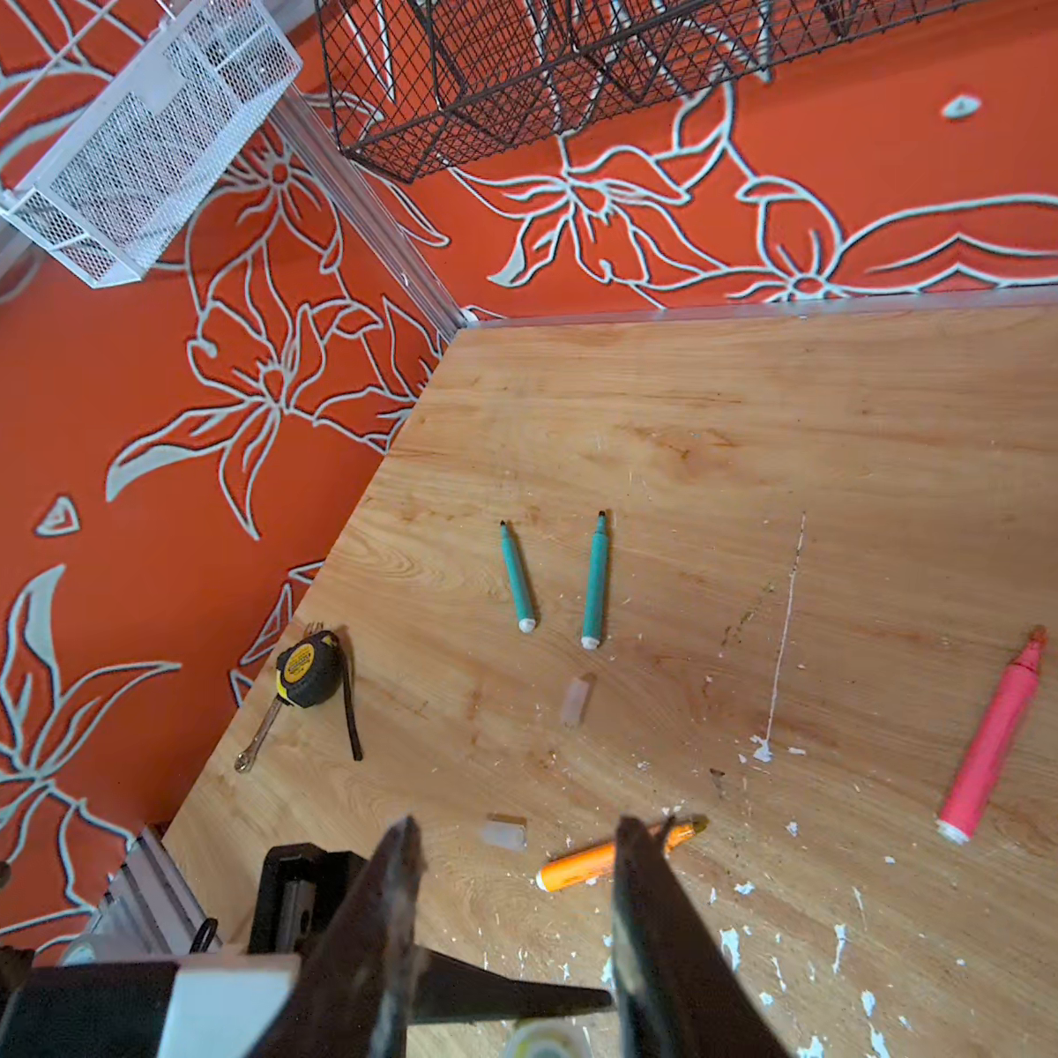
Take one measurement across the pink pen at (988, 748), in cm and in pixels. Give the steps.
Physical size ≈ 12.6 cm
Endpoints: (950, 839), (1041, 627)
Size in the image = sqrt((1041 - 950)^2 + (839 - 627)^2) = 231 px
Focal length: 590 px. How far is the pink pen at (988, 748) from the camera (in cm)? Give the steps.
Depth = focal length * physical size / size in the image = 590 * 12.6 / 231 = 32.2 cm
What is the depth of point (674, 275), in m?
0.635
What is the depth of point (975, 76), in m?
0.379
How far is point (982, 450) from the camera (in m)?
0.409
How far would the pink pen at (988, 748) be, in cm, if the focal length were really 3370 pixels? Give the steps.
Depth = focal length * physical size / size in the image = 3370 * 12.6 / 231 = 183.8 cm
